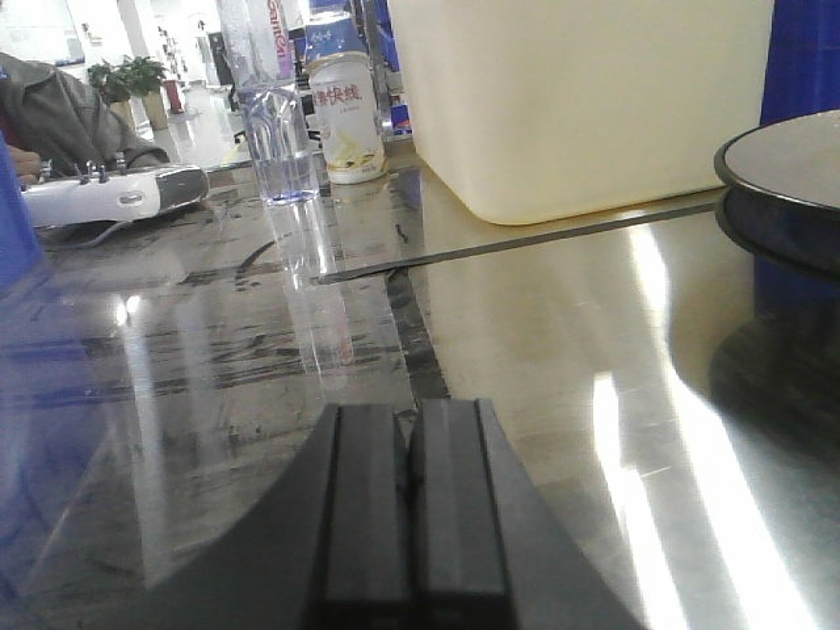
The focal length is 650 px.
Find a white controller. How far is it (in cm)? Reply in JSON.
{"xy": [145, 193], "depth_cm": 59.4}
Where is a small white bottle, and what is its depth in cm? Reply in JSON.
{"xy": [336, 58], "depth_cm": 63.5}
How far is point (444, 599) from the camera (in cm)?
7.1
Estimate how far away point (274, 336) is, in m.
0.369
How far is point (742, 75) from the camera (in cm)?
44.1
